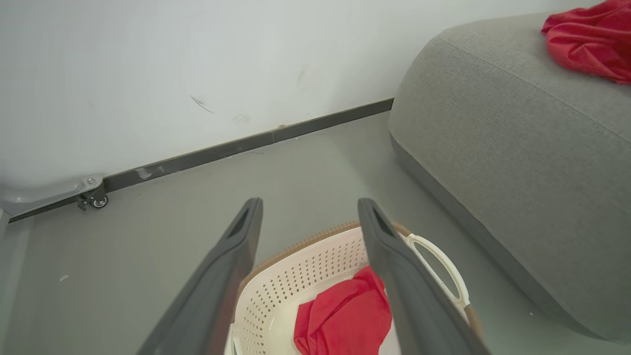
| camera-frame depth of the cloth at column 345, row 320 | 38.6 centimetres |
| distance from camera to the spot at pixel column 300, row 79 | 65.0 centimetres |
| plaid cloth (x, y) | Can't see any plaid cloth |
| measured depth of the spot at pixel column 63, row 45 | 40.0 centimetres |
